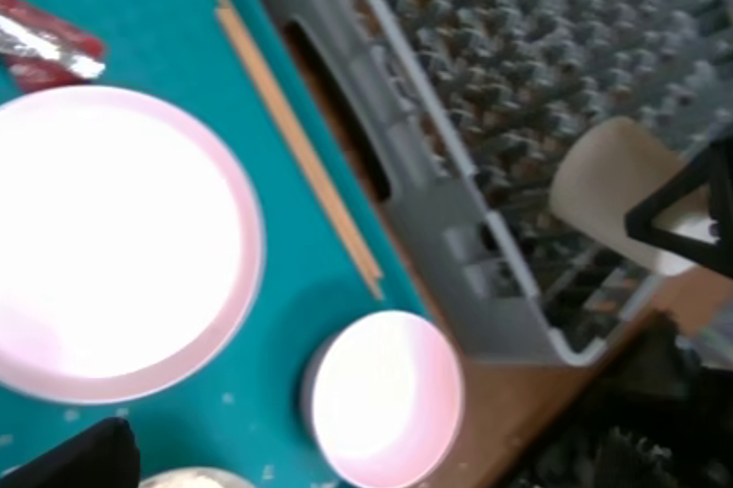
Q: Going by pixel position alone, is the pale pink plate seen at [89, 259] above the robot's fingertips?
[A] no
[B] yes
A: [B] yes
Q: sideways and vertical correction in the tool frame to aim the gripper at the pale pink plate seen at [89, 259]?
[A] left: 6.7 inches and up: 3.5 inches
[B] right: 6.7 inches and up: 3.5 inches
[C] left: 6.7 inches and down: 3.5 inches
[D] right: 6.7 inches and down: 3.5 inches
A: [C] left: 6.7 inches and down: 3.5 inches
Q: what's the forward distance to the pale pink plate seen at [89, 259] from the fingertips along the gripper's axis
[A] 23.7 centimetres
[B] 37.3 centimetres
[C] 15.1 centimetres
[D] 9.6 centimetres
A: [A] 23.7 centimetres
